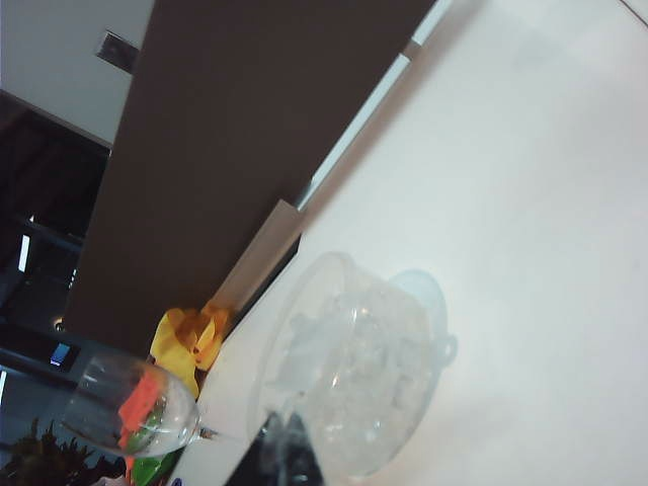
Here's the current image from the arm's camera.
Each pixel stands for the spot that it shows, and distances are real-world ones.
Query: How far is pixel column 110, row 44 from pixel column 399, row 314?
Result: 229.5 centimeters.
Query: Determine whether pixel column 78, row 329 is positioned farther from the camera than pixel column 455, row 94.
Result: Yep.
Query: How far is pixel column 272, row 18 from me, looking through this camera?
Result: 62.3 centimeters.
